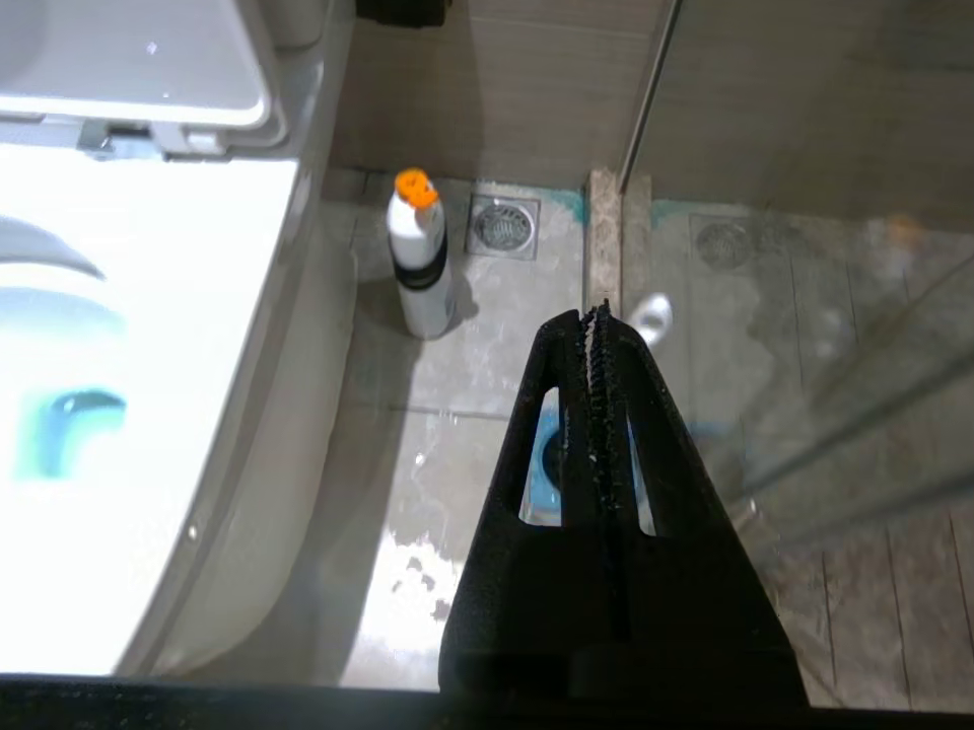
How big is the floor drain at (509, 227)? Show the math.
True size ≈ 9.4 cm
Edge pixels: (470, 223), (536, 230)
Size in the image = √((536 − 470)² + (230 − 223)²) = 66 px
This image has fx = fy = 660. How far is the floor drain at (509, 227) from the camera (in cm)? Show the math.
Distance from the camera = focal length × true size ÷ size in the image = 660 × 9.4 ÷ 66 = 94.0 cm
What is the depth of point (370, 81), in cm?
80.8
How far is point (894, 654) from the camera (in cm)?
72.0
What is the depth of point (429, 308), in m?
0.785
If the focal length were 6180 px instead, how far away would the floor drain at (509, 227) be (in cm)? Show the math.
Distance from the camera = focal length × true size ÷ size in the image = 6180 × 9.4 ÷ 66 = 880.2 cm
